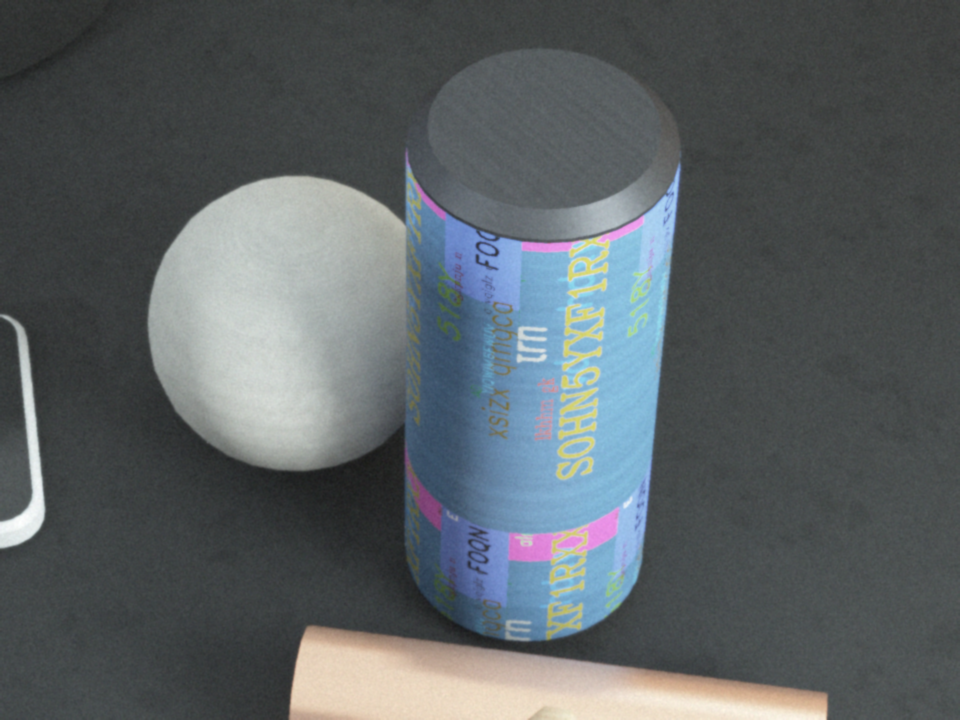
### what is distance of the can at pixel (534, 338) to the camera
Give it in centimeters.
56.5

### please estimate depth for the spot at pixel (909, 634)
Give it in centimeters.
64.7

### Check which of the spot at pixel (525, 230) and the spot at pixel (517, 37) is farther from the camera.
spot at pixel (517, 37)

